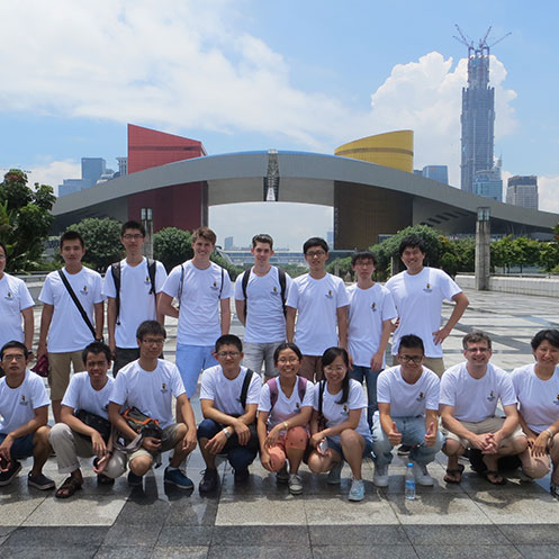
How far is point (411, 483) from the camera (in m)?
3.655
